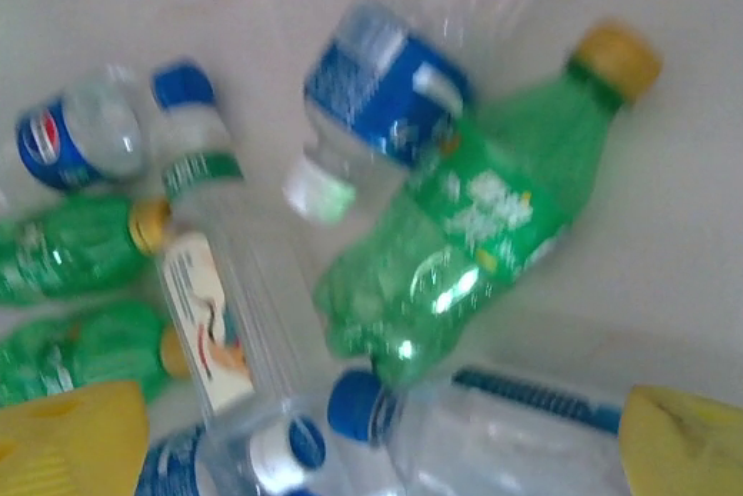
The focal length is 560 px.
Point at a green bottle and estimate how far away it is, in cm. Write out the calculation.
Position in the image: (479, 213)
Opposite edges: (350, 357), (638, 35)
Apparent span = sqrt((638 - 350)^2 + (357 - 35)^2) = 432 px
Actual span: about 15.9 cm
Depth = focal length * actual span / apparent span = 560 * 15.9 / 432 = 20.6 cm
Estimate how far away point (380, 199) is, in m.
0.279
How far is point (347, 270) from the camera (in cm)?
22.6
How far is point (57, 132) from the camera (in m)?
0.313
